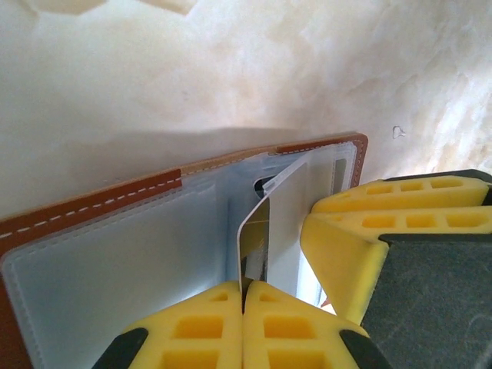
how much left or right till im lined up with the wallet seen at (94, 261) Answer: Approximately 4.2 cm left.
